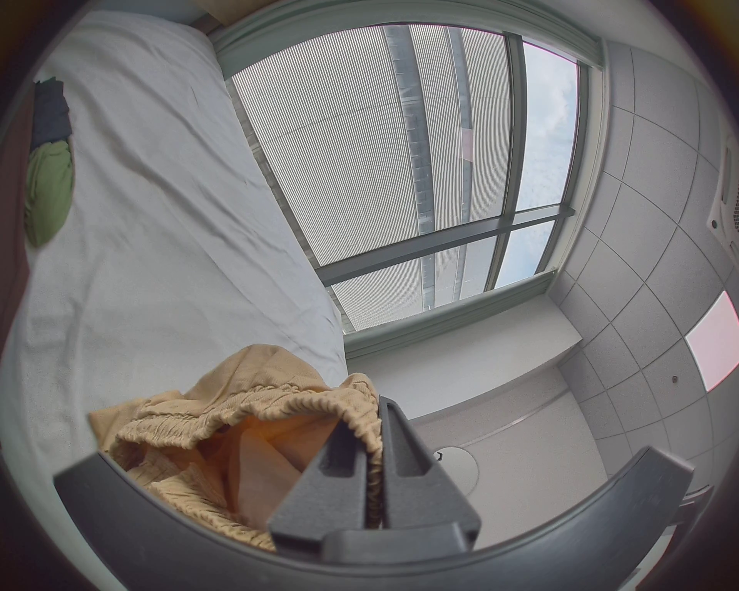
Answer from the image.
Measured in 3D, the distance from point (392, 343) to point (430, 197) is 1.4 m.
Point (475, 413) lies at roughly 2.1 m from the camera.
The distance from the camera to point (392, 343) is 2.0 m.
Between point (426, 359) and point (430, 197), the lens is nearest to point (430, 197).
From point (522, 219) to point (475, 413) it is 2.3 m.
